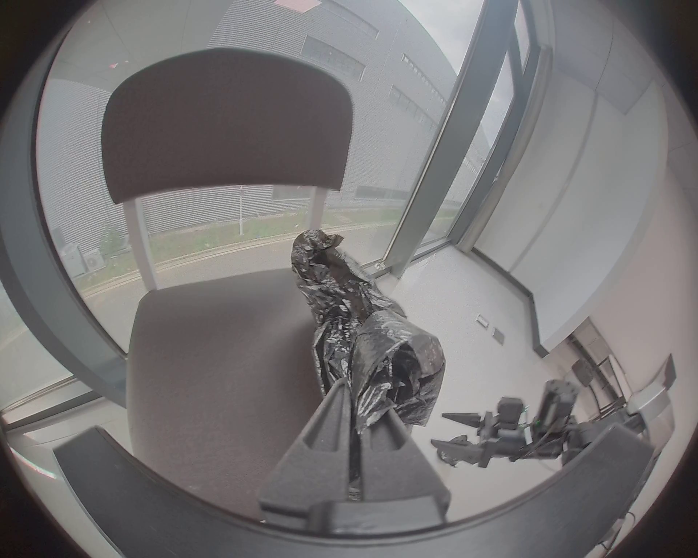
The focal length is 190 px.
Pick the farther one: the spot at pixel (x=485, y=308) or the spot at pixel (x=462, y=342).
The spot at pixel (x=485, y=308).

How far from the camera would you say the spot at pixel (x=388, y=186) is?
About 82.1 cm.

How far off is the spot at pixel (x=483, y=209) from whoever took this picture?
About 184.4 cm.

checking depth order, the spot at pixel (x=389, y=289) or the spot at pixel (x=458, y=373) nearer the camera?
The spot at pixel (x=458, y=373).

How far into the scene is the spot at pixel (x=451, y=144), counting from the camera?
About 75.5 cm.

